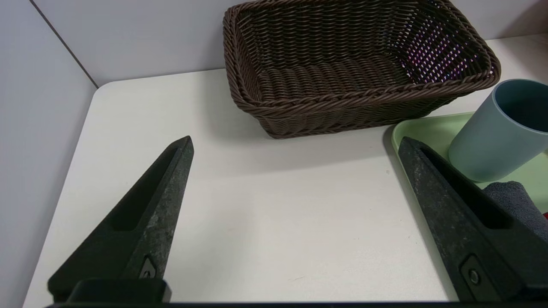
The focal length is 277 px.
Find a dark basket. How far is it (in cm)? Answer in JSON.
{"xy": [359, 64], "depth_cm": 43.8}
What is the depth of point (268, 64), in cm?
43.5
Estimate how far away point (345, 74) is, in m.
0.425
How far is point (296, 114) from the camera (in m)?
0.276
